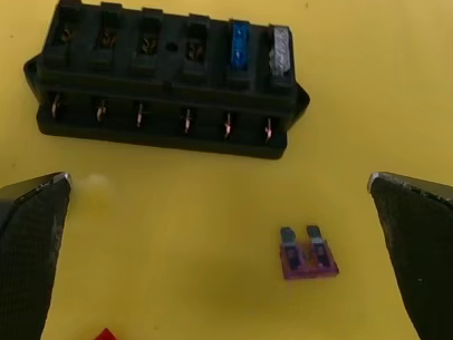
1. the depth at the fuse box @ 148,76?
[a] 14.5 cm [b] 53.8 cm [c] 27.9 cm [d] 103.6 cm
[a] 14.5 cm
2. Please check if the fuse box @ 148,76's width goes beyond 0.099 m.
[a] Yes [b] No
[b] No
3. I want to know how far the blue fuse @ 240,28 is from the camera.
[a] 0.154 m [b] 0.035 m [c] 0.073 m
[a] 0.154 m
